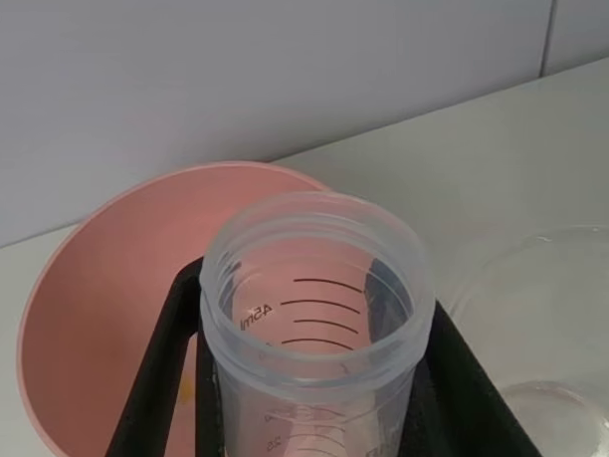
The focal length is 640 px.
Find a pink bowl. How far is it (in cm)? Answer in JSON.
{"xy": [101, 288], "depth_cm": 29.9}
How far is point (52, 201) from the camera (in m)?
0.374
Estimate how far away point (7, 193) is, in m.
0.363
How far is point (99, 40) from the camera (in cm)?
29.9
